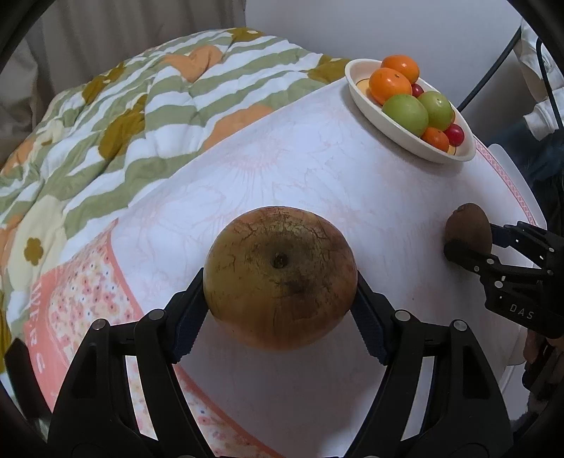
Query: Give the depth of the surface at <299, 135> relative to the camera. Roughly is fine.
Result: 8 inches.
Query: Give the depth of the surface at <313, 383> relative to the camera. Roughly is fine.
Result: 4 inches.
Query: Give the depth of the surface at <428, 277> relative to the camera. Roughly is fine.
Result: 6 inches.
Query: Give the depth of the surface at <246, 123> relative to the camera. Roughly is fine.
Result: 15 inches.
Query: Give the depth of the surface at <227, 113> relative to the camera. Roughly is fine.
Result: 18 inches.
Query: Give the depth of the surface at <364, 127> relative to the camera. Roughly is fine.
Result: 8 inches.
